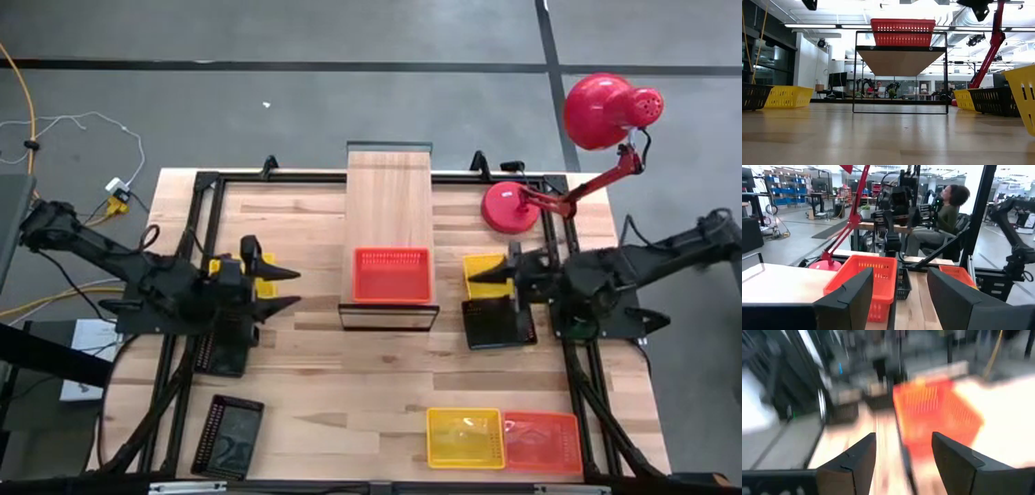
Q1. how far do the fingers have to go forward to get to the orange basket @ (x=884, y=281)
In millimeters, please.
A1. Approx. 229 mm.

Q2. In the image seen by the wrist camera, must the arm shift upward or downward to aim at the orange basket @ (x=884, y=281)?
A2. Down.

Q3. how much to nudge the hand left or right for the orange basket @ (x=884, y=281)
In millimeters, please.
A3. Left by 23 mm.

